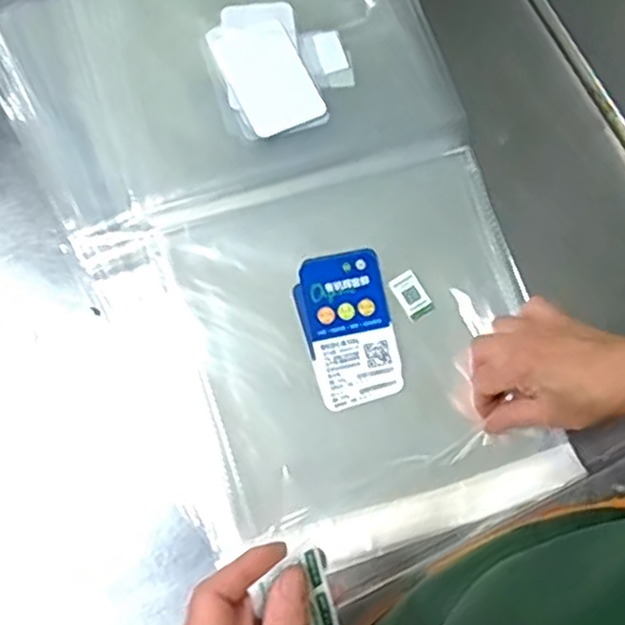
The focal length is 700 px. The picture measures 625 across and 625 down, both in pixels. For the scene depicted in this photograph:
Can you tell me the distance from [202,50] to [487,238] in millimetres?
278

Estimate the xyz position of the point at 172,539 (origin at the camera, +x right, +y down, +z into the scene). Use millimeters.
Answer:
(-97, 158, 486)

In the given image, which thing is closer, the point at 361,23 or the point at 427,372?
the point at 427,372

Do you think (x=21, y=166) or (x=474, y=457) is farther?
(x=21, y=166)

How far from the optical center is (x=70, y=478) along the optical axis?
50.0cm

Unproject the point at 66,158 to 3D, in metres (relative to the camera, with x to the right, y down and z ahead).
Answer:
(-0.196, -0.123, 0.553)

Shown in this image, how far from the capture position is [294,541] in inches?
18.91

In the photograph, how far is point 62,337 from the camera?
0.524 m

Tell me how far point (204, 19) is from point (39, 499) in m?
0.401

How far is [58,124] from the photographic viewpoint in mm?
559

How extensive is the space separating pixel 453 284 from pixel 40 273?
31.7 centimetres

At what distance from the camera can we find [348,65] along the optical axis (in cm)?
56.3

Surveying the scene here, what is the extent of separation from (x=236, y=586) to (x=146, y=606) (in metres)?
0.191

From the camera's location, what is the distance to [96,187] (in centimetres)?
54.5

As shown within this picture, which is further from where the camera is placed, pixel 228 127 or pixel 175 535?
pixel 228 127

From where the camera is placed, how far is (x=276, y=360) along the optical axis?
1.690 ft

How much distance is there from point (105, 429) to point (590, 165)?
436mm

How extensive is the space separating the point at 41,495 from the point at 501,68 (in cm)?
48.9

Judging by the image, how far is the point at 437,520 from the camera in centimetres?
48.9

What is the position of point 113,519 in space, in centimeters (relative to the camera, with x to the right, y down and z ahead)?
(-14.0, 14.5, 49.2)

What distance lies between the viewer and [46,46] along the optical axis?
22.81 inches
